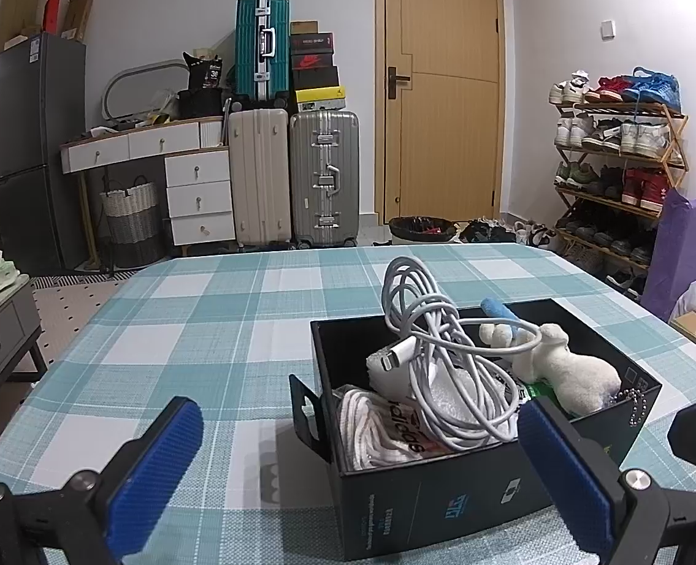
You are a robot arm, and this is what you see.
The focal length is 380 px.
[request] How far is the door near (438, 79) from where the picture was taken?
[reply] It's roughly 216.0 centimetres from the lens.
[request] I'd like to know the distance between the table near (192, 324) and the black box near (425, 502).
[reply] Somewhere around 31.0 centimetres.
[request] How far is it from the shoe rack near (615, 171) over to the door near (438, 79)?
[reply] My estimate is 133.1 centimetres.
